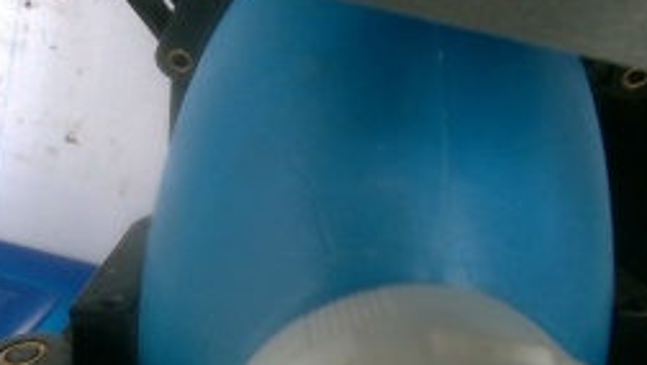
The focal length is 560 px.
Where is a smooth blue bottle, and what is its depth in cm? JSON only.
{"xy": [386, 163], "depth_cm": 7.3}
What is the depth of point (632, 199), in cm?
41.2
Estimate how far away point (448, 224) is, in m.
0.073
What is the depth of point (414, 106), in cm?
7.4
